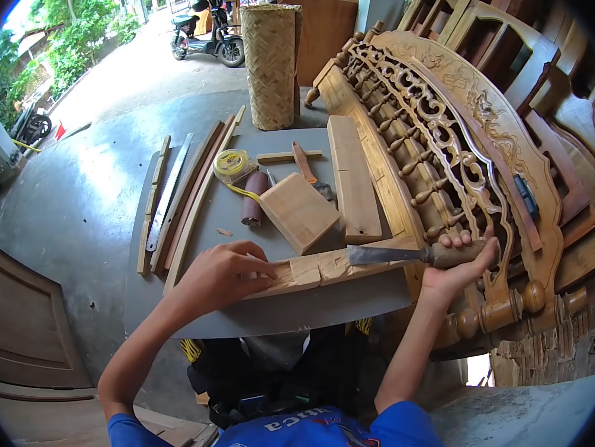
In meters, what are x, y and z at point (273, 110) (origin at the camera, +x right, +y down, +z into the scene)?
(-0.119, -0.588, 1.082)

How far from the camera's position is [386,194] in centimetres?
67.1

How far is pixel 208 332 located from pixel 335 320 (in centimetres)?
17.9

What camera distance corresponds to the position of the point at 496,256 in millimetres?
205

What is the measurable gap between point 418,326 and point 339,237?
185mm

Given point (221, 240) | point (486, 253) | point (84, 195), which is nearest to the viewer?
point (486, 253)

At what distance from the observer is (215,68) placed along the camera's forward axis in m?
2.051

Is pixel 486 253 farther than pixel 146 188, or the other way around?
pixel 146 188

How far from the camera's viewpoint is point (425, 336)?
0.248 meters

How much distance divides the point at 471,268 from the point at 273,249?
0.922 feet

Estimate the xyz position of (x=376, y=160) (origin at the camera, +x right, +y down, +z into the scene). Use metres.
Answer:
(0.270, -0.216, 0.729)

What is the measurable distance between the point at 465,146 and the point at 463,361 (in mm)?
881

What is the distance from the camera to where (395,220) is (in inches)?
24.62

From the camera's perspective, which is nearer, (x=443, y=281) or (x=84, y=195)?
(x=443, y=281)

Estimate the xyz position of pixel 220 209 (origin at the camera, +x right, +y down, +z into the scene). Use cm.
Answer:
(-13.1, -2.4, 37.4)

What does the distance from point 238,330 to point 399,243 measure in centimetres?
25.9

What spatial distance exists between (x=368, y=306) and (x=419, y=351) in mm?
105

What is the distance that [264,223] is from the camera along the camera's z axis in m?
0.360

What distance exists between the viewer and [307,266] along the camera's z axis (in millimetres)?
295

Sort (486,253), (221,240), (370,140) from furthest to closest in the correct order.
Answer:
1. (370,140)
2. (221,240)
3. (486,253)

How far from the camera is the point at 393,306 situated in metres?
0.308

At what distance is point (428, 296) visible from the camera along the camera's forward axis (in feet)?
0.814

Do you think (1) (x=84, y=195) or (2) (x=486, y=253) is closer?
(2) (x=486, y=253)
